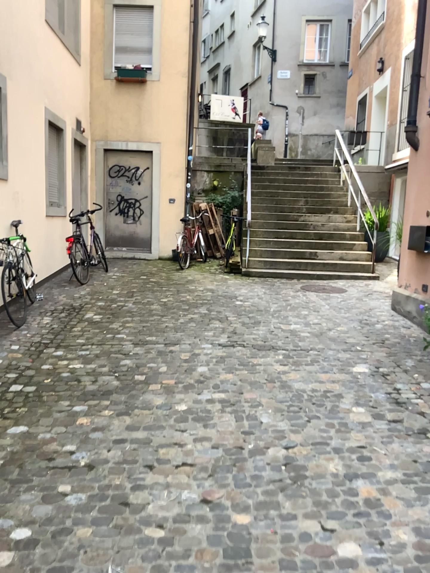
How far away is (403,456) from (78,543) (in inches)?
72.0

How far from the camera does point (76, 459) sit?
2.70 metres

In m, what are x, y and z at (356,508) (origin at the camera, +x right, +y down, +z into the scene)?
(0.69, 1.11, 2.31)

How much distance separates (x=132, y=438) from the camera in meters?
2.92

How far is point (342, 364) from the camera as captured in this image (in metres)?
4.16

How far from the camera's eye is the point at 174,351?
4.45m

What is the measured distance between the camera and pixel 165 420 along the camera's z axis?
3.14 m

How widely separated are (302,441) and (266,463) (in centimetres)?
34

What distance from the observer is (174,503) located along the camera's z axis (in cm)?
234

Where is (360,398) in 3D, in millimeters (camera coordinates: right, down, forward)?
(1082, 874, 3494)

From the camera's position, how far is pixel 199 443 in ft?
9.44

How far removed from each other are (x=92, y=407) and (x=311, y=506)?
5.51ft

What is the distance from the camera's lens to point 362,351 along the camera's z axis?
4.50 meters

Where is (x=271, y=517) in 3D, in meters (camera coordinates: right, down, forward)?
(0.27, 1.13, 2.25)

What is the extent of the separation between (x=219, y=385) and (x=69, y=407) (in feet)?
3.72

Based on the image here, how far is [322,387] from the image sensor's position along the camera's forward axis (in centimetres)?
369
